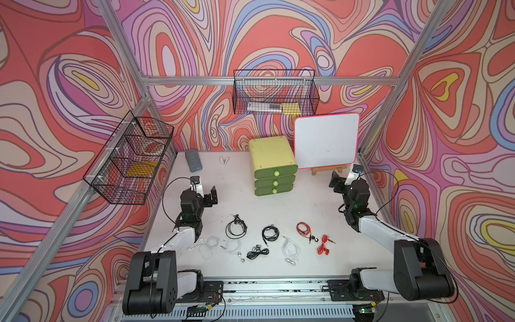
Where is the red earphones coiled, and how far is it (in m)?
(304, 230), 0.909 m
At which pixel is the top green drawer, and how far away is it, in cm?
(292, 169), 87.5 cm
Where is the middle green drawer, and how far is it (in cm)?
(286, 180), 93.4 cm
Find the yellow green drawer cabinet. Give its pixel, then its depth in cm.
(274, 166), 86.2 cm
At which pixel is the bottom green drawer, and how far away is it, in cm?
(281, 189), 100.5 cm
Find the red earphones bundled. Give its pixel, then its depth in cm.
(322, 249), 83.2 cm
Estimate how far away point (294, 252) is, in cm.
84.5
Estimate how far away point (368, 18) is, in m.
0.750
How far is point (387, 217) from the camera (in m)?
0.976
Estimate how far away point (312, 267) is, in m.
0.816
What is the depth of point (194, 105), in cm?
102.4
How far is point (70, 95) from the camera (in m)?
0.574
